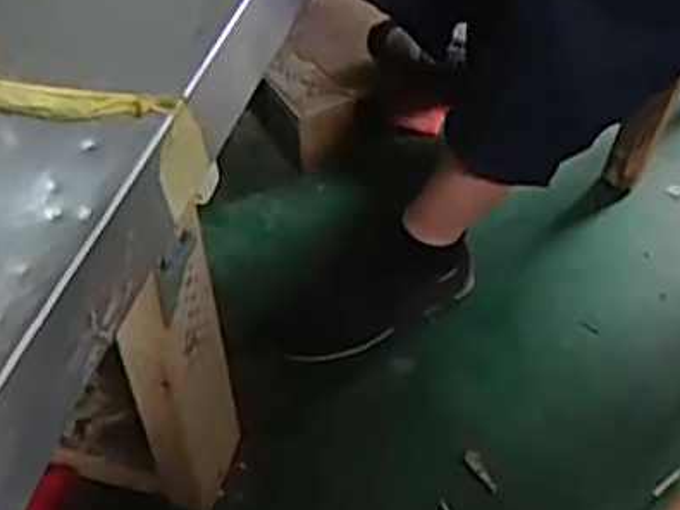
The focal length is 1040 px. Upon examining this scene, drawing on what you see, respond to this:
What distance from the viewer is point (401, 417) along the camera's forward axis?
1.180 m

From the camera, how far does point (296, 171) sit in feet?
4.742

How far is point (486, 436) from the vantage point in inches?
45.98

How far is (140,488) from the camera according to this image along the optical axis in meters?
1.093

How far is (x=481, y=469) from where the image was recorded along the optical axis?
1.144 meters

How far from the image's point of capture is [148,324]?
848 millimetres

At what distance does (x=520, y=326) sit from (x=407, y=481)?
0.802 feet

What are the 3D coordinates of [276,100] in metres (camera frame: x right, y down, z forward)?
(-0.088, -0.214, 1.430)

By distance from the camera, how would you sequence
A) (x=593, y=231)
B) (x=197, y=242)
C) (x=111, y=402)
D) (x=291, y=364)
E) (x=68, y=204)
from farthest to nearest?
(x=593, y=231) → (x=291, y=364) → (x=111, y=402) → (x=197, y=242) → (x=68, y=204)

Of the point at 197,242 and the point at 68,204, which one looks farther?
the point at 197,242

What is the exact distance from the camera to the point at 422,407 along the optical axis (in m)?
1.187

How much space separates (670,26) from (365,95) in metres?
0.466

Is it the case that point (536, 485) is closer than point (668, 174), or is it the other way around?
point (536, 485)

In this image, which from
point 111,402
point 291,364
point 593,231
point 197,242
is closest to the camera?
point 197,242

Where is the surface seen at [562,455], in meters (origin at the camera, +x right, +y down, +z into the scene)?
(0.244, 0.219, 1.158)

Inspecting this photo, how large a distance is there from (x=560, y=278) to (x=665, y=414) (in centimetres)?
21.4

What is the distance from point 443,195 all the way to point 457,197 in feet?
0.050

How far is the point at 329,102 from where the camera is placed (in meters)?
1.381

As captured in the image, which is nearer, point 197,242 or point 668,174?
point 197,242

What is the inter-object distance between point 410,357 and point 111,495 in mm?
363

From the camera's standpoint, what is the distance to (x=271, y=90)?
4.682ft

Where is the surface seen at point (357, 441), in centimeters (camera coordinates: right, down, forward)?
(2.0, 20.3, 116.3)

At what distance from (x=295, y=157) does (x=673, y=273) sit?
1.717ft
